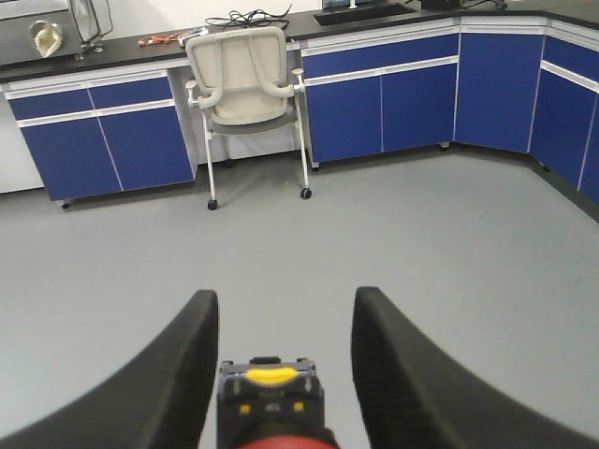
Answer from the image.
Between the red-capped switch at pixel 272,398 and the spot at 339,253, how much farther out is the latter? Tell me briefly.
About 1.80 m further away.
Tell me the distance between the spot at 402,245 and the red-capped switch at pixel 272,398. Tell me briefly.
Around 1.85 m.
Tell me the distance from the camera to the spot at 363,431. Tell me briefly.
Approximately 1.23 m.
